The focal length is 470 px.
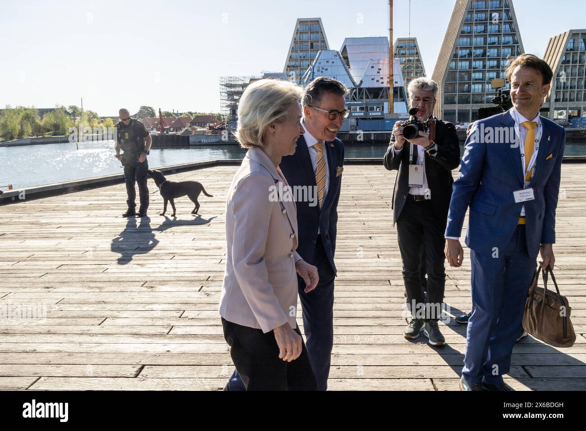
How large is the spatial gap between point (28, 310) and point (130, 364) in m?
1.47

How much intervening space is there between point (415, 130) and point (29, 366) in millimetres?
2883

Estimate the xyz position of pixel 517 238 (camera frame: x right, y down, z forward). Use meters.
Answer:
(1.21, 0.12, 2.53)

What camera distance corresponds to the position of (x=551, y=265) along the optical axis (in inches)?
106

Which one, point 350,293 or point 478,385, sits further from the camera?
point 350,293

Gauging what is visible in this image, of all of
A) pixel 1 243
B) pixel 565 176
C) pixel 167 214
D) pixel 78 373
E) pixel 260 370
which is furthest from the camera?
pixel 565 176

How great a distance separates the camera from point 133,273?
4.88 m

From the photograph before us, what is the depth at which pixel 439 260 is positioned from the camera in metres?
3.34

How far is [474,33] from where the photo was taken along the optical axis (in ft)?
237

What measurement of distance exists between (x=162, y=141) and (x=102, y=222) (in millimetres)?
68241

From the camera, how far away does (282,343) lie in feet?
5.49

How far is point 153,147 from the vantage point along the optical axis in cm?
7306

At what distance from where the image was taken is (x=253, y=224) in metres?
1.58

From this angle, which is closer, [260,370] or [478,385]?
[260,370]

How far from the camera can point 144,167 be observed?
8383 mm

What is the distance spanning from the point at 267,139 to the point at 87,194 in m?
9.96

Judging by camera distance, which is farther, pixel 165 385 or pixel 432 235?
pixel 432 235

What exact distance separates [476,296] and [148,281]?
3179 mm

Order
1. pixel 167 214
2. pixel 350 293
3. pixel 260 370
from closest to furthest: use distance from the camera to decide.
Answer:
pixel 260 370, pixel 350 293, pixel 167 214

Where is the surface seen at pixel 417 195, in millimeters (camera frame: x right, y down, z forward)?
(882, -142, 3312)

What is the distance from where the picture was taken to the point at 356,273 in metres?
4.82

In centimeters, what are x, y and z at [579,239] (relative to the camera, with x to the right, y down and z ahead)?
(365, 31, 595)
